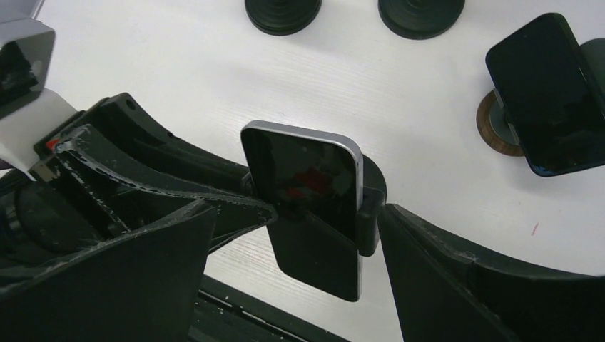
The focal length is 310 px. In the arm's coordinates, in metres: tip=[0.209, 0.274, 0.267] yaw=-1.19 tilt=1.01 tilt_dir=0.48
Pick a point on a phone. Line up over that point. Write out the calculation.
Phone: at (543, 78)
Going straight down, the gripper lands at: (303, 207)
Gap right in the image ≈ 0.217 m
Gap up in the image ≈ 0.128 m
Image right, in the arm's axes = (cos(yaw), sin(yaw)) = (cos(-1.19), sin(-1.19)) = (0.372, -0.928)
Image up, in the arm's axes = (-sin(yaw), cos(yaw)) = (0.928, 0.372)
Move = gap right * image right + gap up * image up = 0.217 * (0.372, -0.928) + 0.128 * (0.928, 0.372) = (0.200, -0.154) m
New position = tip + move = (0.209, 0.274) + (0.200, -0.154) = (0.409, 0.120) m
Length of the move = sqrt(0.200^2 + (-0.154)^2) = 0.252 m
Lined up to begin with (within 0.02 m)? 0.252 >= 0.02, so no
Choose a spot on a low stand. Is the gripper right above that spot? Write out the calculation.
Low stand: at (499, 137)
Going straight down, the gripper lands at: (303, 207)
Gap right in the image ≈ 0.212 m
Gap up in the image ≈ 0.089 m
Image right, in the arm's axes = (cos(yaw), sin(yaw)) = (cos(-1.19), sin(-1.19)) = (0.372, -0.928)
Image up, in the arm's axes = (-sin(yaw), cos(yaw)) = (0.928, 0.372)
Move = gap right * image right + gap up * image up = 0.212 * (0.372, -0.928) + 0.089 * (0.928, 0.372) = (0.161, -0.164) m
New position = tip + move = (0.209, 0.274) + (0.161, -0.164) = (0.370, 0.110) m
Length of the move = sqrt(0.161^2 + (-0.164)^2) = 0.230 m
Lined up (within 0.02 m)? 0.230 >= 0.02, so no
